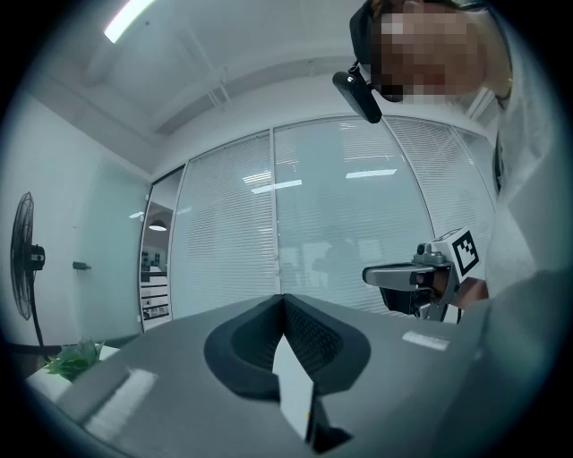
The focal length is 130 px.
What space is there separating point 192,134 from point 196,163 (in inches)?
30.21

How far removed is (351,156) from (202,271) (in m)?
1.49

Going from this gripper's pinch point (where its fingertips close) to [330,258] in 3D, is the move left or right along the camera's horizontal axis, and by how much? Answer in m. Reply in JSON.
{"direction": "right", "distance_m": 0.254}

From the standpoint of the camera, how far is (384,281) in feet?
0.51

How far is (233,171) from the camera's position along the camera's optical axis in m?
1.15

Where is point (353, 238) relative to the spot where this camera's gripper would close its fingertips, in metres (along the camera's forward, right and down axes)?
(0.673, 0.397, 0.010)

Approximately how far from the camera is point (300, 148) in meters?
1.04

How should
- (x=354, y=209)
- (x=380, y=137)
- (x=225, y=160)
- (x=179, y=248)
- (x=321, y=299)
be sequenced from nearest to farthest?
(x=321, y=299) → (x=354, y=209) → (x=380, y=137) → (x=179, y=248) → (x=225, y=160)

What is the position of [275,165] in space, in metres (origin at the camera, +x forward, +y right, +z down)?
(1.048, -0.100, -0.521)

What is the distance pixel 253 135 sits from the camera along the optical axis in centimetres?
121.0

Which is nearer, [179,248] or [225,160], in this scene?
[179,248]

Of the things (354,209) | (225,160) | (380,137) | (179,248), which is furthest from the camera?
(225,160)

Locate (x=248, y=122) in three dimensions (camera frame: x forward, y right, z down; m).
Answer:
(1.274, -0.443, -1.198)

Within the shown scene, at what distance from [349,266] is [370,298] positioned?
0.776 feet

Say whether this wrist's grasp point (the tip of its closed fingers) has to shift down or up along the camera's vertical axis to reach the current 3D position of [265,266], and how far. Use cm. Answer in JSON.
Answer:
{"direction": "down", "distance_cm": 19.6}

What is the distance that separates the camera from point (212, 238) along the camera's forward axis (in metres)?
1.01

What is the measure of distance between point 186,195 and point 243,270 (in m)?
1.07

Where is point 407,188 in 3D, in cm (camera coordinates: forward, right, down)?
(77.1, 87.8, -29.2)

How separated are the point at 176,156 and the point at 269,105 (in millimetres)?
1454

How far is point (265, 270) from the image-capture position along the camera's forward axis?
2.787 feet

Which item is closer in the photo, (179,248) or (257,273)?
(257,273)

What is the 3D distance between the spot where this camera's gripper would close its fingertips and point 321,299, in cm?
75.1

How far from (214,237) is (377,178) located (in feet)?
4.35

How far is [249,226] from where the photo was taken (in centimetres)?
95.8

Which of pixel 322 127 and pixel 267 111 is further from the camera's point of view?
pixel 267 111

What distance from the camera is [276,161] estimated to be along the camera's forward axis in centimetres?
105.8

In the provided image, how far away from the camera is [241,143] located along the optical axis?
1.24m
